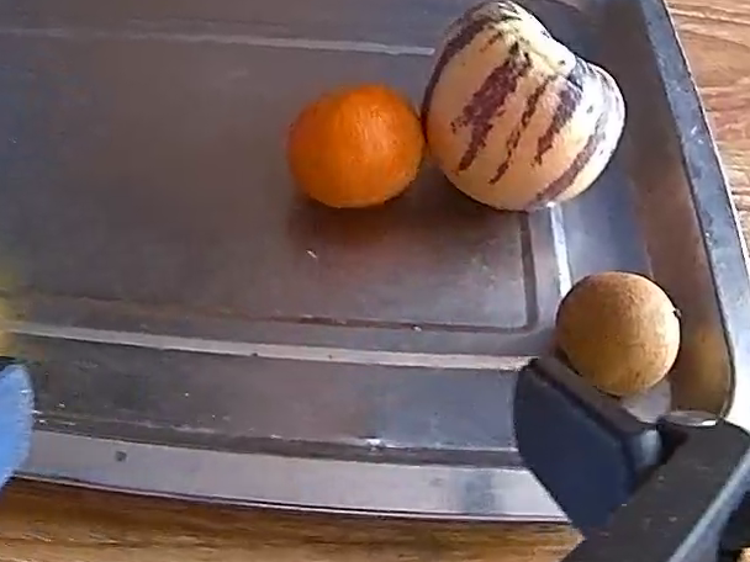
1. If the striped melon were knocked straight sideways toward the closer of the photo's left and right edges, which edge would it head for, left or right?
Right
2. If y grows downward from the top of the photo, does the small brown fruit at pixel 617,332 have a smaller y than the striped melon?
No
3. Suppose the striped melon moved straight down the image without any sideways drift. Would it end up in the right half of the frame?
Yes
